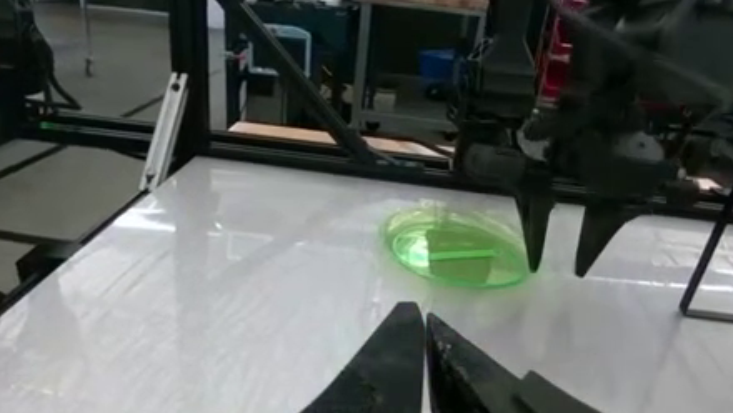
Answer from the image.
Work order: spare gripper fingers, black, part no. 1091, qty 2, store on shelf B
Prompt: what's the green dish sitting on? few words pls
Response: the white tabletop

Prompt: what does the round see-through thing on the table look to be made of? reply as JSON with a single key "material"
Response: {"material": "clear plastic"}

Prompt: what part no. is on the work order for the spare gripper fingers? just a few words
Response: part no. 1091

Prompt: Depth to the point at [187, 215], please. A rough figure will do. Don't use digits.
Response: fifty-one centimetres

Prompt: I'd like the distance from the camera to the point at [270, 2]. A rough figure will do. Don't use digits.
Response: two hundred thirty-eight centimetres

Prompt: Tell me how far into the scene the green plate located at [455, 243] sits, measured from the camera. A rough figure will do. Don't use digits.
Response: fifty-two centimetres

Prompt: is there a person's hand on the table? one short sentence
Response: No, there's no hand on the table.

